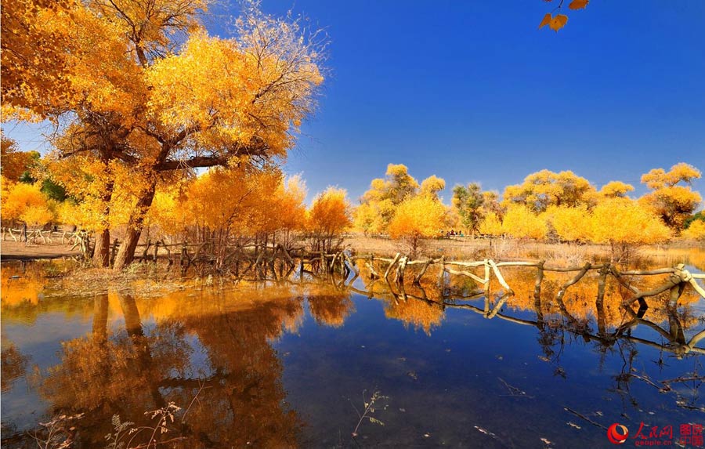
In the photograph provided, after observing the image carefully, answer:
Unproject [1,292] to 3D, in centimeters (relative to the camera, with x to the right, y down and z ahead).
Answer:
(-1148, 223, 1013)

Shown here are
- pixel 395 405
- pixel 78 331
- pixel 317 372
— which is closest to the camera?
pixel 395 405

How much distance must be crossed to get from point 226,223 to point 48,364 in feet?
30.8

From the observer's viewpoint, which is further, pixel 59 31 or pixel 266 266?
pixel 266 266

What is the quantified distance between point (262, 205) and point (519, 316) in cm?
1163

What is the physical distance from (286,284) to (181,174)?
793cm

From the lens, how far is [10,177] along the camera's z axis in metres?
15.6

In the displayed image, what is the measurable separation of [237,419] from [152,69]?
13880mm

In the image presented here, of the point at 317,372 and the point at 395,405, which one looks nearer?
the point at 395,405

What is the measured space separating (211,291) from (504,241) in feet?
95.9

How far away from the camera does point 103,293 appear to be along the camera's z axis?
1033 centimetres

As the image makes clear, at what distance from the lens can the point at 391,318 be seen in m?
8.96

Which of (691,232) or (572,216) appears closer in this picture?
(572,216)

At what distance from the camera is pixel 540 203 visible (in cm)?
5603

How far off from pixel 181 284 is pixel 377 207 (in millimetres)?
38595

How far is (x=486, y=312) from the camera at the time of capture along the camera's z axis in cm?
941

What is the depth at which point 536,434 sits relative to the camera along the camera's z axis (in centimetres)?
371

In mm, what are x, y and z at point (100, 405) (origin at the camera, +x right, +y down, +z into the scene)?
(-3239, 2327, 3986)

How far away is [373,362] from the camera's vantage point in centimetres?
588

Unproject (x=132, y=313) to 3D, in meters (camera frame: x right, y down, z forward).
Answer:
(-5.80, 2.36, 8.18)

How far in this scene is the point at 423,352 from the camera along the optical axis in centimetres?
642

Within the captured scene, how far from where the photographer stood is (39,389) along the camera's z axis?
439 centimetres

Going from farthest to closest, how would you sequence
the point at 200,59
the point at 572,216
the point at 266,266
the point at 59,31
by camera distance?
the point at 572,216
the point at 266,266
the point at 200,59
the point at 59,31
